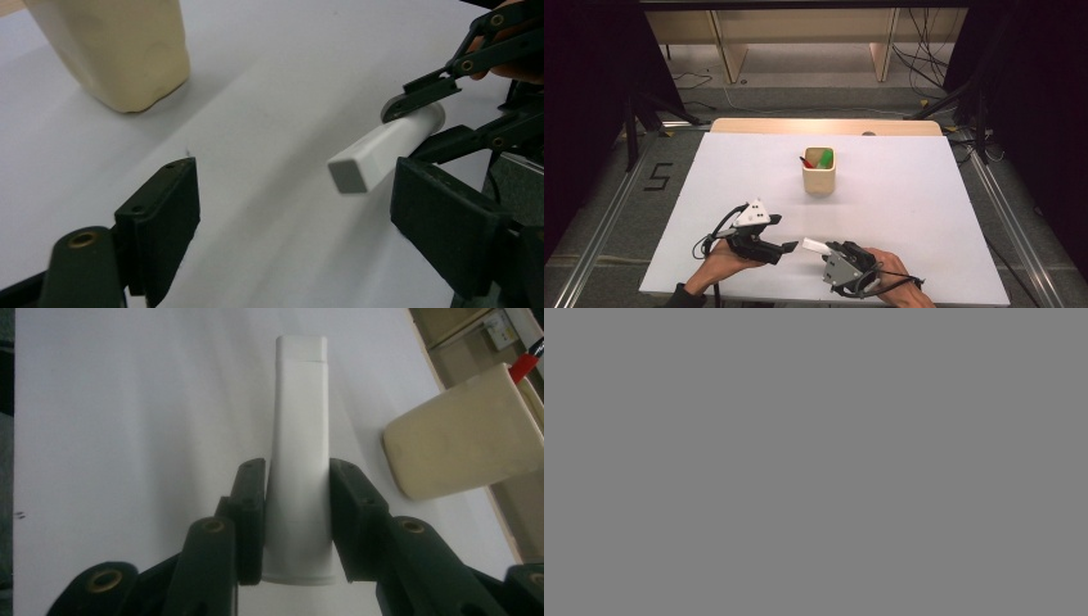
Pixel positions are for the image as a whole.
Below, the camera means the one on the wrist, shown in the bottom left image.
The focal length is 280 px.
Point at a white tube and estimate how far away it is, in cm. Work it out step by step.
Position in the image: (299, 462)
Opposite edges: (298, 337), (298, 584)
Span in the image = 584 - 337 = 247 px
Actual span ~ 7.5 cm
Distance from the camera = focal length * actual span / span in the image = 280 * 7.5 / 247 = 8.5 cm
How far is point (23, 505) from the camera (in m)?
0.110
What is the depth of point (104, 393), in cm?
14.3
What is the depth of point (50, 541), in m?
0.111
